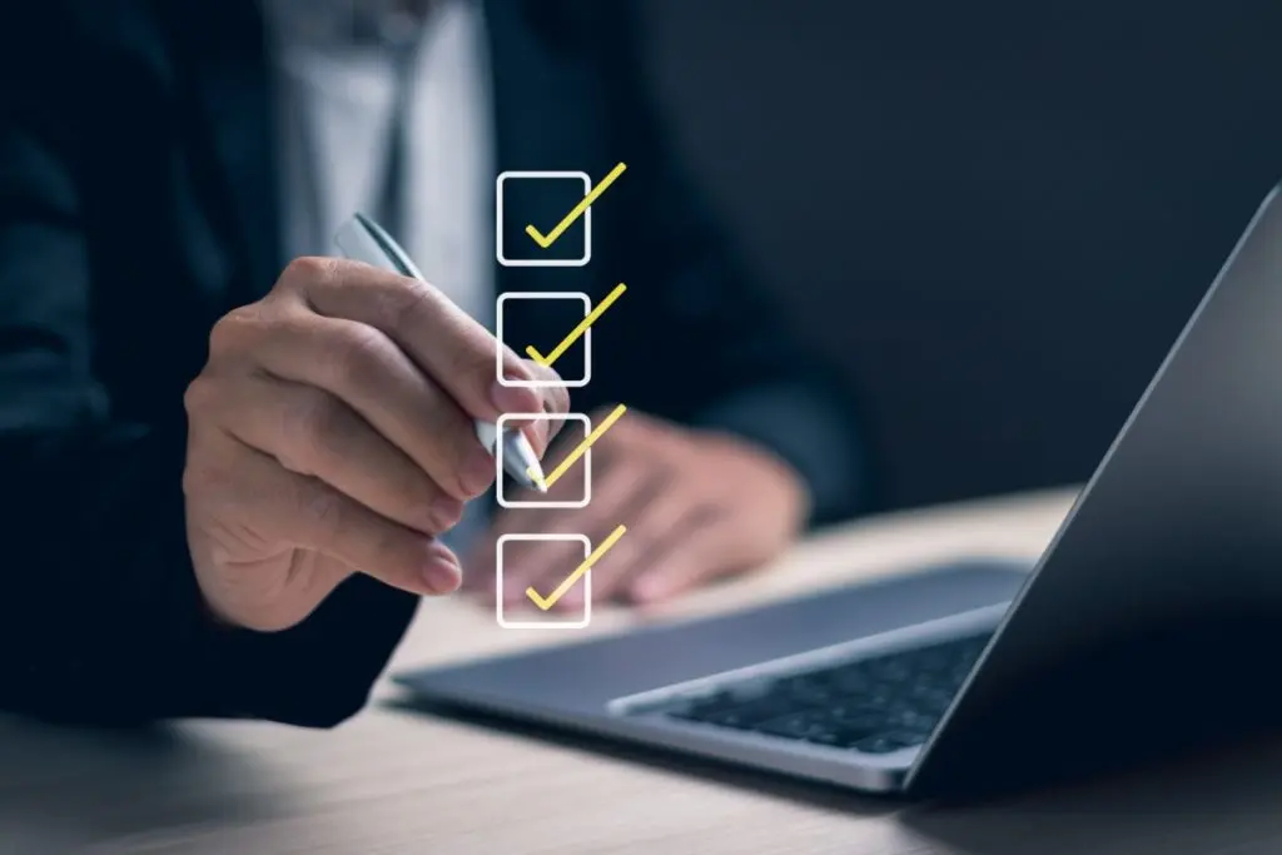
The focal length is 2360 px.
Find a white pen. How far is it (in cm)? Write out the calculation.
Location: (397, 262)
Edges: (354, 215), (541, 490)
Apparent span = √((541 - 354)² + (490 - 215)²) = 333 px
True span ≈ 10.0 cm
Distance from the camera = focal length · true span / apparent span = 2360 · 10.0 / 333 = 70.9 cm
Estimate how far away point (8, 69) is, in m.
0.868
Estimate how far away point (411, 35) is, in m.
1.055
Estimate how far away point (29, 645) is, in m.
0.814
